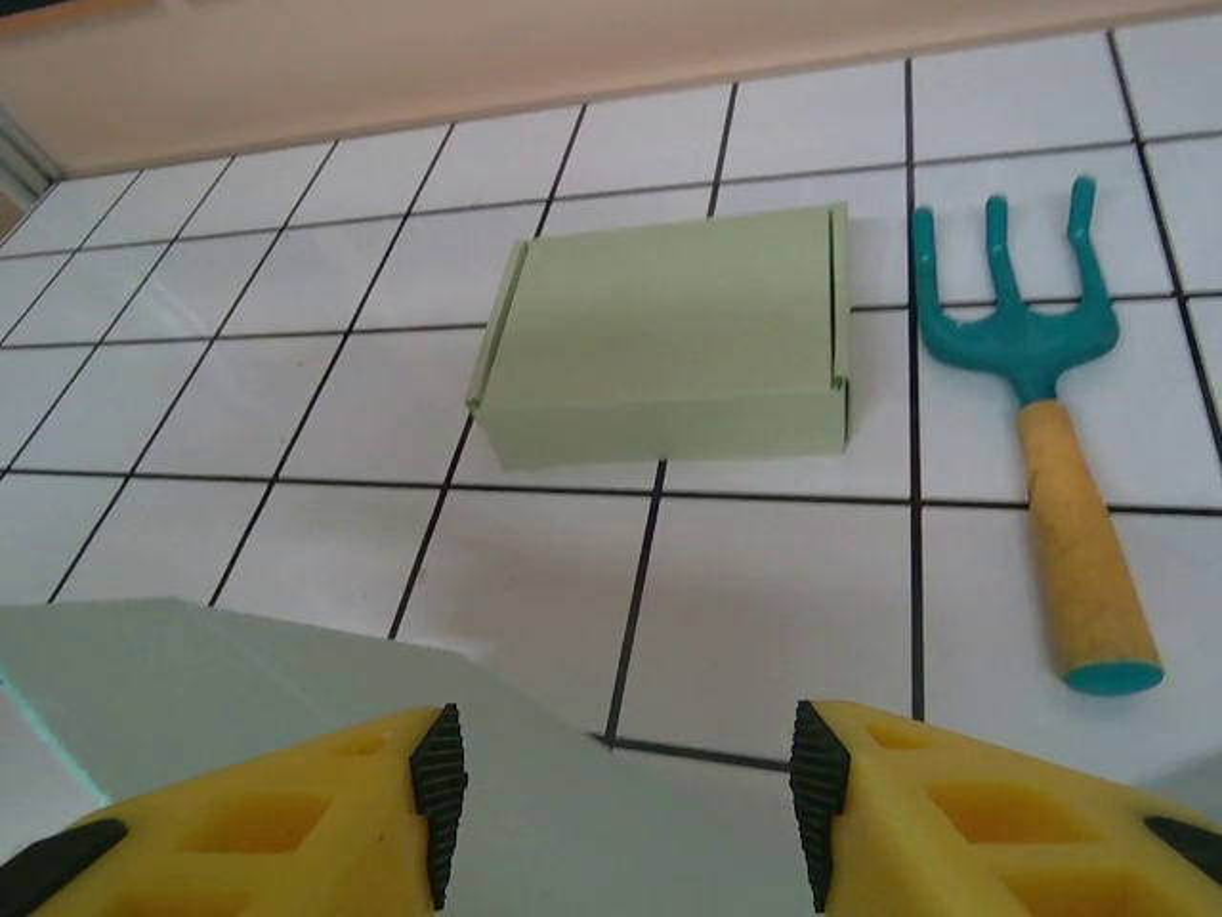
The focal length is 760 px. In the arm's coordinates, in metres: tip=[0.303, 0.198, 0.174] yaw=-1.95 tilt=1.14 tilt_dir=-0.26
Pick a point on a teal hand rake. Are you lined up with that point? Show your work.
Teal hand rake: at (1104, 644)
Where the gripper would land if it went straight down: (776, 913)
Error right in the image ≈ 0.105 m
Error up in the image ≈ 0.059 m
Image right, in the arm's axes = (cos(yaw), sin(yaw)) = (cos(-1.95), sin(-1.95)) = (-0.370, -0.929)
Image up, in the arm's axes = (-sin(yaw), cos(yaw)) = (0.929, -0.370)
Move = error right × image right + error up × image up = 0.105 × (-0.370, -0.929) + 0.059 × (0.929, -0.370) = (0.016, -0.119) m
Target = tip + move = (0.303, 0.198) + (0.016, -0.119) = (0.319, 0.079) m
Length of the move = √(0.016² + (-0.119)²) = 0.120 m
Lined up (within 0.02 m)? 0.120 ≥ 0.02, so no
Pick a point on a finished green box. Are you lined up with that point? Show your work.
Finished green box: at (680, 339)
Where the gripper would land if it went straight down: (776, 913)
Error right in the image ≈ -0.005 m
Error up in the image ≈ 0.194 m
Image right, in the arm's axes = (cos(yaw), sin(yaw)) = (cos(-1.95), sin(-1.95)) = (-0.370, -0.929)
Image up, in the arm's axes = (-sin(yaw), cos(yaw)) = (0.929, -0.370)
Move = error right × image right + error up × image up = -0.005 × (-0.370, -0.929) + 0.194 × (0.929, -0.370) = (0.182, -0.067) m
Target = tip + move = (0.303, 0.198) + (0.182, -0.067) = (0.485, 0.131) m
Length of the move = √(0.182² + (-0.067)²) = 0.194 m
Lined up (within 0.02 m)? 0.194 ≥ 0.02, so no
